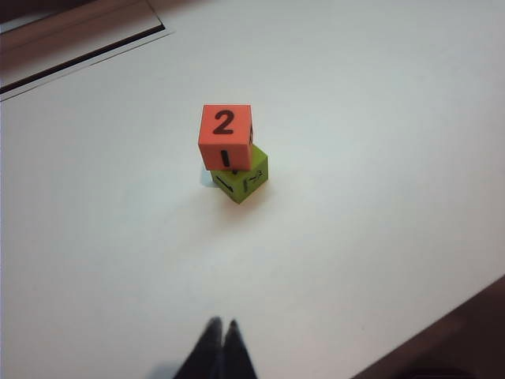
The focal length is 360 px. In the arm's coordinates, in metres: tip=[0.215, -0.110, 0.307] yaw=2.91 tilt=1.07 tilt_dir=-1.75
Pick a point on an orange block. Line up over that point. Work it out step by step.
Orange block: pixel (225, 140)
Going straight down, the gripper lands: below the picture
Offset right in the picture: about -0.043 m
Offset up in the picture: about 0.215 m
Picture right, in the arm's axes = (cos(yaw), sin(yaw)) = (cos(2.91), sin(2.91)) = (-0.973, 0.230)
Picture up, in the arm's axes = (-sin(yaw), cos(yaw)) = (-0.230, -0.973)
Move = offset right * picture right + offset up * picture up = -0.043 * (-0.973, 0.230) + 0.215 * (-0.230, -0.973) = (-0.008, -0.219) m
New position = tip + move = (0.215, -0.110) + (-0.008, -0.219) = (0.207, -0.329) m
Distance to move = sqrt((-0.008)^2 + (-0.219)^2) = 0.219 m
Lined up before the move (within 0.02 m)? 0.219 >= 0.02, so no
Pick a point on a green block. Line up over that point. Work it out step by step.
Green block: pixel (237, 185)
Going straight down, the gripper lands: below the picture
Offset right in the picture: about -0.038 m
Offset up in the picture: about 0.200 m
Picture right, in the arm's axes = (cos(yaw), sin(yaw)) = (cos(2.91), sin(2.91)) = (-0.973, 0.230)
Picture up, in the arm's axes = (-sin(yaw), cos(yaw)) = (-0.230, -0.973)
Move = offset right * picture right + offset up * picture up = -0.038 * (-0.973, 0.230) + 0.200 * (-0.230, -0.973) = (-0.009, -0.203) m
New position = tip + move = (0.215, -0.110) + (-0.009, -0.203) = (0.206, -0.313) m
Distance to move = sqrt((-0.009)^2 + (-0.203)^2) = 0.203 m
Lined up before the move (within 0.02 m)? 0.203 >= 0.02, so no
